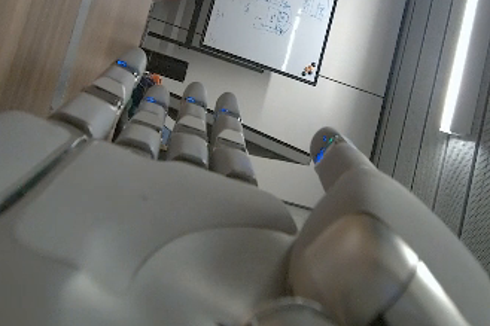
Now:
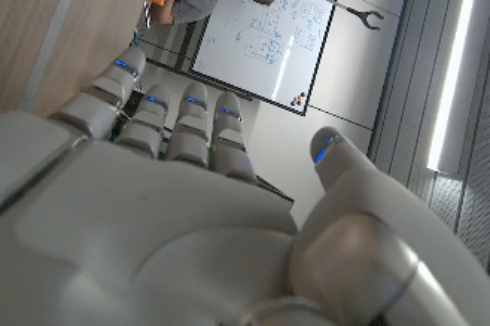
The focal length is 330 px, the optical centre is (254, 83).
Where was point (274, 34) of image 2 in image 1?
[283, 5]
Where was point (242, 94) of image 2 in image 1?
[252, 66]
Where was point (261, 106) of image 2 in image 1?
[272, 78]
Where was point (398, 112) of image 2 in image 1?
[409, 78]
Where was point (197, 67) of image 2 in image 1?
[207, 41]
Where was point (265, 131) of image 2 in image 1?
[277, 103]
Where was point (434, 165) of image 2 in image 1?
[446, 127]
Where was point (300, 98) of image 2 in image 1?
[310, 69]
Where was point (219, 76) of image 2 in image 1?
[229, 49]
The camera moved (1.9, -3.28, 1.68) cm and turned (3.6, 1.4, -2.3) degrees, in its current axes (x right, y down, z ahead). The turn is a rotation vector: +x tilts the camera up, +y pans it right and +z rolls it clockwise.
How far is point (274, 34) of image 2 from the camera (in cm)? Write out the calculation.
Match in image 1: (283, 5)
Lens distortion: small, but non-square pixels can throw off triangulation
Depth by eye ≈ 216.7 cm
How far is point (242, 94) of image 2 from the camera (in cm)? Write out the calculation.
Match in image 1: (252, 66)
Lens distortion: small
Corrected for the turn = (252, 66) rotated by (-3.6, -1.4, 2.3) degrees = (244, 87)
Disparity in y = 87 − 94 = -7 px, too small to triangulate
Depth by eye ≈ 210.0 cm
